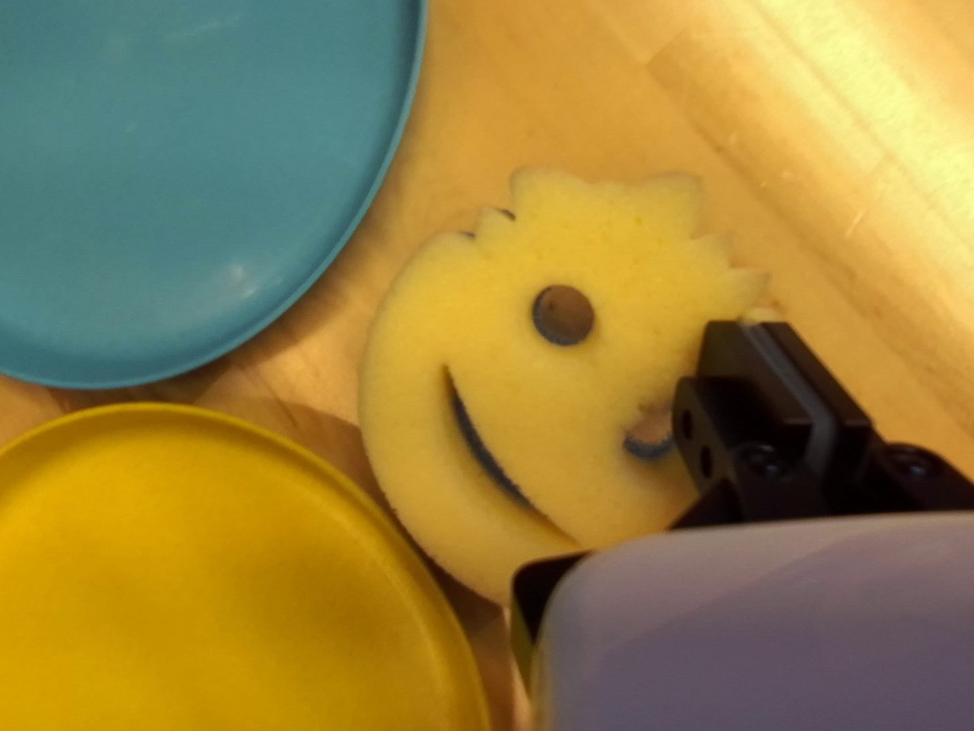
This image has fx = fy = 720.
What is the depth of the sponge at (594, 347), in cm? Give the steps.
True span ~ 9.6 cm
Endpoints: (391, 507), (727, 243)
Apparent span = sqrt((727 - 391)**2 + (507 - 243)**2) = 427 px
Distance from the camera = focal length * true span / apparent span = 720 * 9.6 / 427 = 16.2 cm
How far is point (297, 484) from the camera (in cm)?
26.6
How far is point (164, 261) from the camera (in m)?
0.274
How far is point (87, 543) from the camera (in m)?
0.288
